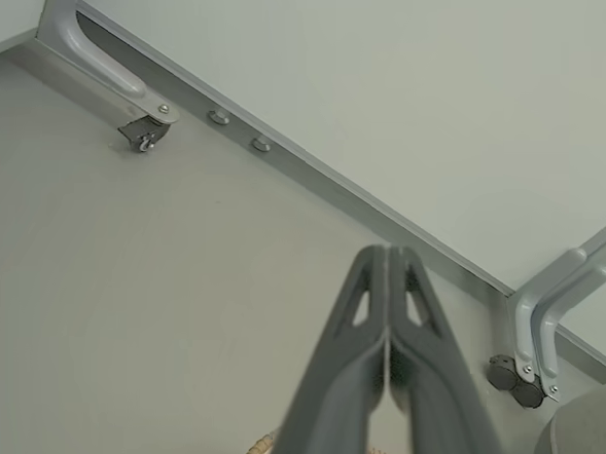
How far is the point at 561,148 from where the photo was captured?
2.528 feet

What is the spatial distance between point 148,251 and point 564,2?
65.3 cm

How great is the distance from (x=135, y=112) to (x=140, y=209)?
6.01 inches

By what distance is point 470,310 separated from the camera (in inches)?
37.96

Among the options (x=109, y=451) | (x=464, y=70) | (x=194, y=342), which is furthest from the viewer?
(x=464, y=70)

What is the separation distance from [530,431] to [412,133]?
0.559m

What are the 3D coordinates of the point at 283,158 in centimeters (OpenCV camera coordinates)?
(-3.3, -12.5, 93.6)

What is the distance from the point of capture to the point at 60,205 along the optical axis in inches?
26.03

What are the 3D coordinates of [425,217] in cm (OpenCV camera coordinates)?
(22.5, -1.8, 90.1)

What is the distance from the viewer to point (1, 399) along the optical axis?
49.6 centimetres

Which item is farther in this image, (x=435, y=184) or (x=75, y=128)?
(x=435, y=184)

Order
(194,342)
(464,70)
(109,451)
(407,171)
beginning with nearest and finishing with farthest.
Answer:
(109,451), (194,342), (464,70), (407,171)

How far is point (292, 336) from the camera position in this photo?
0.708m

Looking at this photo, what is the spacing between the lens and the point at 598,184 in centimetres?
79.1

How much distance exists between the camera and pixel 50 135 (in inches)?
28.53

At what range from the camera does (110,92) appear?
0.765m

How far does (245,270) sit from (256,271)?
17mm

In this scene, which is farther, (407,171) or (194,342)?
(407,171)

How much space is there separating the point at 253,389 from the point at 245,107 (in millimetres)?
460

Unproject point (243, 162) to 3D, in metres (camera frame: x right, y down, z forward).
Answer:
(-0.100, -0.111, 0.896)

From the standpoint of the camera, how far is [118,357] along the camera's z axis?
57.3cm

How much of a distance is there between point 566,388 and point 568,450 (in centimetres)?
37.1

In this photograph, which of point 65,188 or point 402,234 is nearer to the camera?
point 65,188
